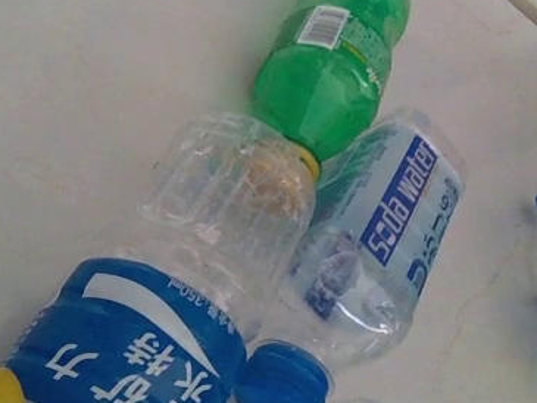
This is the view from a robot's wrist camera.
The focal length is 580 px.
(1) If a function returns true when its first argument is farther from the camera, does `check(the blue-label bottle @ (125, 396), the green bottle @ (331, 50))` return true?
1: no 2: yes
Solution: 1: no
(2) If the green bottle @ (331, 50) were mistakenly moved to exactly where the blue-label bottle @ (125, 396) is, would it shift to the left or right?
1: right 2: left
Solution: 2: left
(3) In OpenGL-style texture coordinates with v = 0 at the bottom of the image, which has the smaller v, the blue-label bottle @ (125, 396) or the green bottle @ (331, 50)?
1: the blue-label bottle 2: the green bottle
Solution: 1: the blue-label bottle
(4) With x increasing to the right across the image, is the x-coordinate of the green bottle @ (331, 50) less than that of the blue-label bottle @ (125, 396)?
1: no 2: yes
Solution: 1: no
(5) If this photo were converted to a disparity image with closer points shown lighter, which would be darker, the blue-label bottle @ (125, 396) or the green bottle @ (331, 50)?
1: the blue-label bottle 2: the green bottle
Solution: 2: the green bottle
